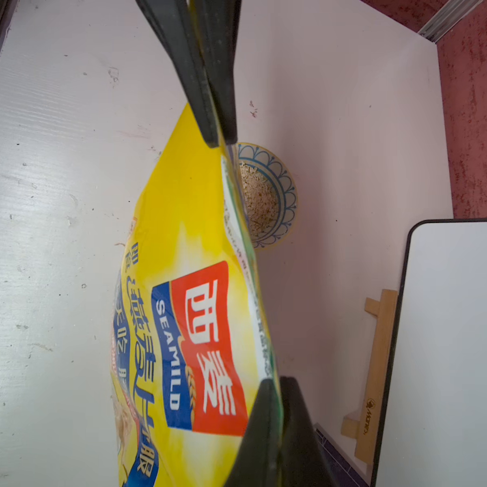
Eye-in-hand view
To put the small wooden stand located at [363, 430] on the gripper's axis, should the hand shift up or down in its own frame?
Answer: Down.
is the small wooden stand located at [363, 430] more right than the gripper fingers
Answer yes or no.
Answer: Yes.
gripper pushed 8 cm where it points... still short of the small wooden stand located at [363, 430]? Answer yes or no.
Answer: Yes.
